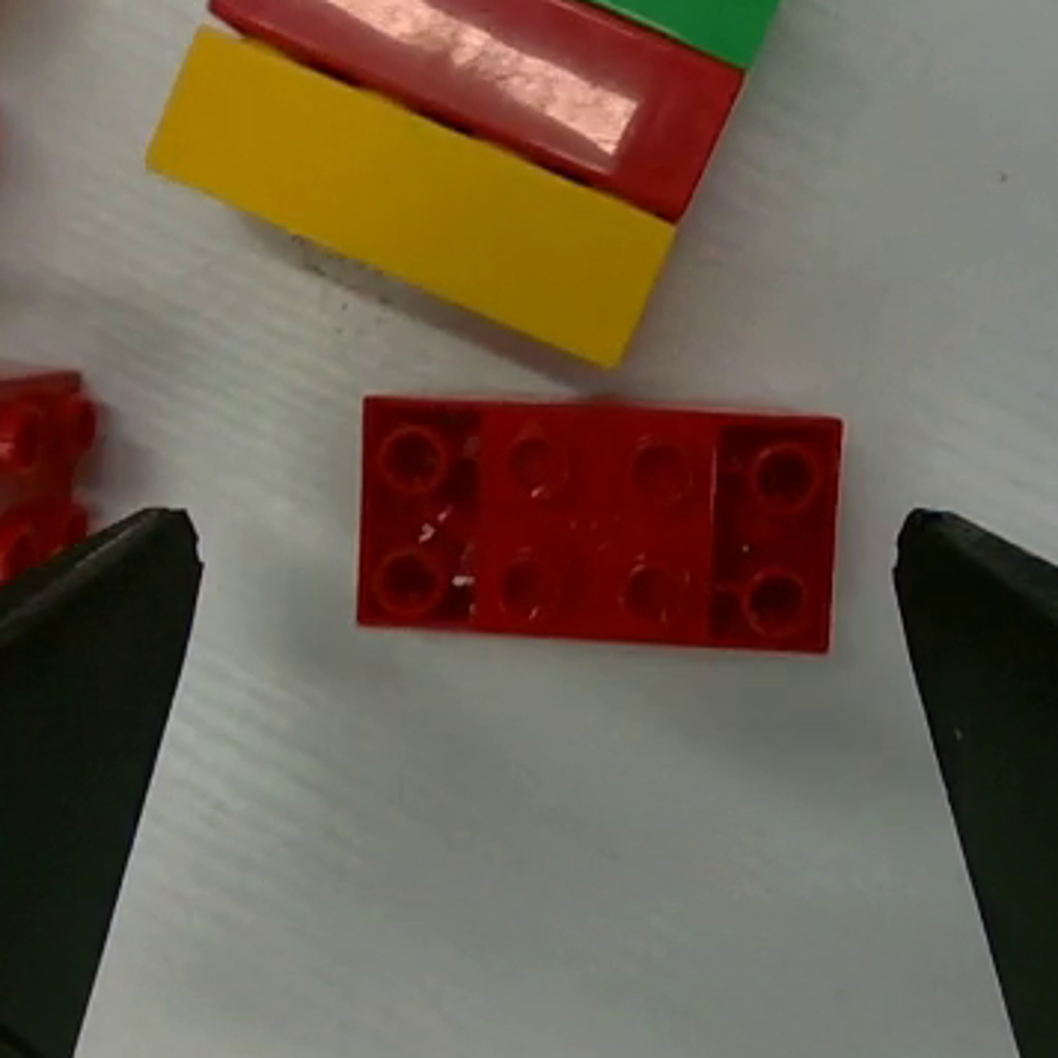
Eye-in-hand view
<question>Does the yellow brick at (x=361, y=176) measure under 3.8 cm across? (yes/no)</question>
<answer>Yes.</answer>
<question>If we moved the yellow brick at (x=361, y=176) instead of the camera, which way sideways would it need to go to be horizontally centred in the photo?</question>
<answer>Right.</answer>
